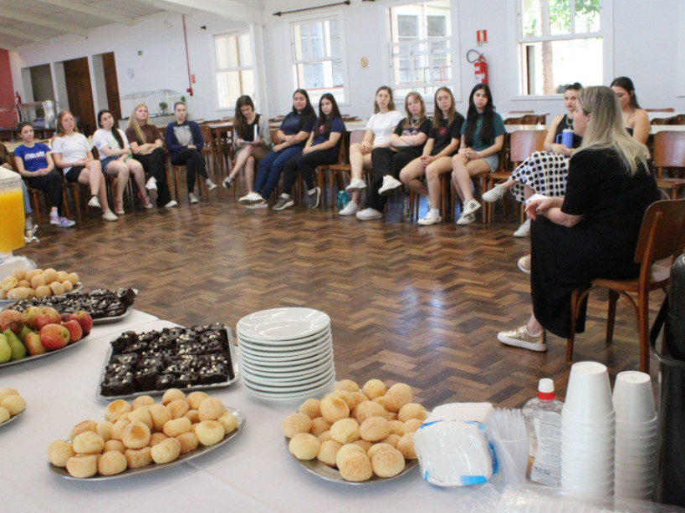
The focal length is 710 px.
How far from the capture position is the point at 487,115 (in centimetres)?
580

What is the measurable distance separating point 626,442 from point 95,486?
83cm

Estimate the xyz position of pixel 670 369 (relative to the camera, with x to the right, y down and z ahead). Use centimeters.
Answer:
(42, 14, 90)

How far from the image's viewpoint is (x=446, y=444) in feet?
3.48

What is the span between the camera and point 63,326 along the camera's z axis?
1748 millimetres

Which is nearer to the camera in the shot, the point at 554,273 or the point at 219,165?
the point at 554,273

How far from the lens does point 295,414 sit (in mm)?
1256

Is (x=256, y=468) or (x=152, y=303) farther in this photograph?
(x=152, y=303)

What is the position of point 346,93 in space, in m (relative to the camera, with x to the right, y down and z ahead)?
(0.07, -2.67, 11.61)

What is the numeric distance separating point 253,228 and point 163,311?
235 centimetres

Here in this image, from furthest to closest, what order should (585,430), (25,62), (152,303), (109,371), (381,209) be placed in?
(25,62) > (381,209) > (152,303) > (109,371) > (585,430)

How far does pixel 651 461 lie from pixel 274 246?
4.58 m

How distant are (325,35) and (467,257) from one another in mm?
8153

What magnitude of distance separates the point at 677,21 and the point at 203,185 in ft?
19.4

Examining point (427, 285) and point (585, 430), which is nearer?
point (585, 430)

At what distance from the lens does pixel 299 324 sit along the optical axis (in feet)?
4.99

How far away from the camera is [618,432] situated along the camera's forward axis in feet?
3.15

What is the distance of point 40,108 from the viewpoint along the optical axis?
16.8 m

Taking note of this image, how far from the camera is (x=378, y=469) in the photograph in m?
1.10

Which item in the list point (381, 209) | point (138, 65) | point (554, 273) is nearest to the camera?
point (554, 273)

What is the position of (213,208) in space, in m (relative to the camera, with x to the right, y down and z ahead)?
(-1.35, -0.50, 7.39)

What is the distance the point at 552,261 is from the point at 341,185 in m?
4.99

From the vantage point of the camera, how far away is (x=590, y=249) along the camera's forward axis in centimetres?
273
